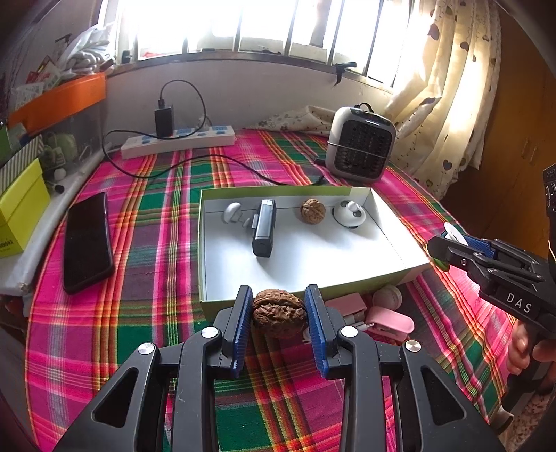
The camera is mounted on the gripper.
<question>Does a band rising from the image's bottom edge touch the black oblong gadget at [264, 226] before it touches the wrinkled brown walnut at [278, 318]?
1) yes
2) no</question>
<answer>2) no</answer>
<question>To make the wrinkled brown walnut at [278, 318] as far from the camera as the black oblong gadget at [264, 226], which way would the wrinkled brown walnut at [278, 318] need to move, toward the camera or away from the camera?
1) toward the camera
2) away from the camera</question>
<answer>2) away from the camera</answer>
